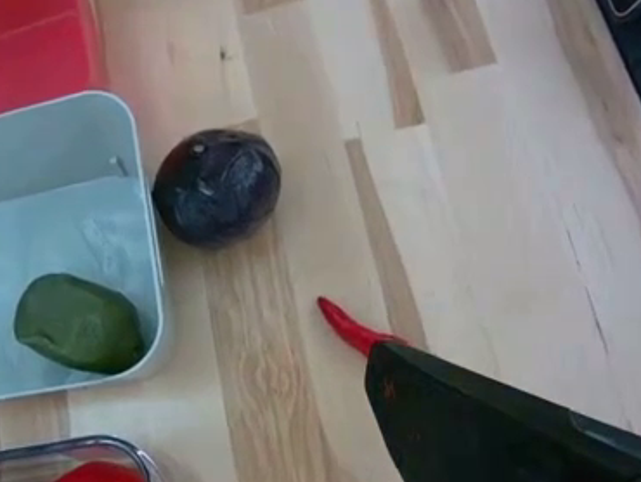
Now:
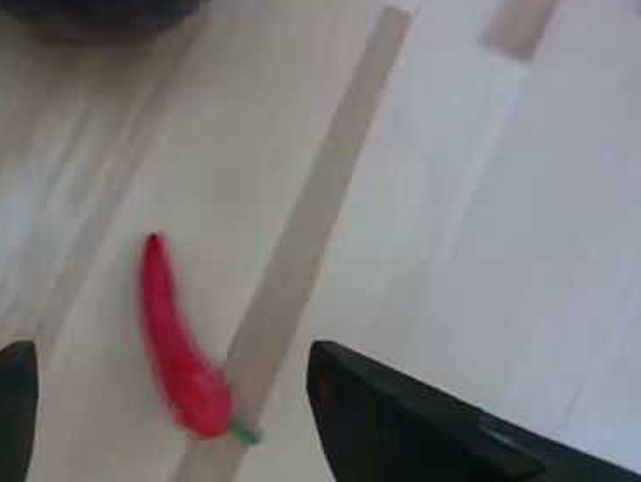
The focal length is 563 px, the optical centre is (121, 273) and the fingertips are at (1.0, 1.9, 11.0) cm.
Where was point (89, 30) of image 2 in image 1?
[228, 238]
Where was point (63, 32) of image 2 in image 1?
[218, 244]
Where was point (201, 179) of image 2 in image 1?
[322, 261]
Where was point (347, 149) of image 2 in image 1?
[375, 210]
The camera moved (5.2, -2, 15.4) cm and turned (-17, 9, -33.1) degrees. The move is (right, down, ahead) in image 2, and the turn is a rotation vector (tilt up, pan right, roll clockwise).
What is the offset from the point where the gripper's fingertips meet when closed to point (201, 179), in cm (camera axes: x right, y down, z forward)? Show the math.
Same point in image 1: (322, 261)
Lens distortion: small
Corrected for the turn = (322, 261) rotated by (17, -9, 33.1) degrees = (255, 189)
Disparity in x = 255 - 201 = 54 px
Pixels from centre = 255 - 121 = 134 px
Depth = (focal length * move right - pixels from centre * move ahead) / disparity = (563 * 5.2 - 134 * 15.4) / 54 = (2927.6 - 2063.6) / 54 = 864 / 54 = 16.0 cm
Right of the camera = (x - centre x) * depth / focal length = (201 - 121) * 16.0 / 563 = 2.3 cm
Down from the camera = (y - centre y) * depth / focal length = (179 - 273) * 16.0 / 563 = -2.7 cm
Offset = (right, down, depth) - fingertips = (2.3, -2.7, 16.0) - (1.0, 1.9, 11.0) = (1.3, -4.6, 5.0) cm
Is that point where the fingertips would close? no
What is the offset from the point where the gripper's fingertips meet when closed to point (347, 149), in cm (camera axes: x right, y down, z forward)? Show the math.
Same point in image 1: (375, 210)
Lens distortion: small, but the shift is too small to rely on once the turn is undone
Depth by eye ≈ 15.5 cm
Right of the camera = (x - centre x) * depth / focal length = (347 - 121) * 15.5 / 563 = 6.2 cm
Down from the camera = (y - centre y) * depth / focal length = (149 - 273) * 15.5 / 563 = -3.4 cm
Offset = (right, down, depth) - fingertips = (6.2, -3.4, 15.5) - (1.0, 1.9, 11.0) = (5.2, -5.3, 4.5) cm
Is that point where the fingertips would close? no
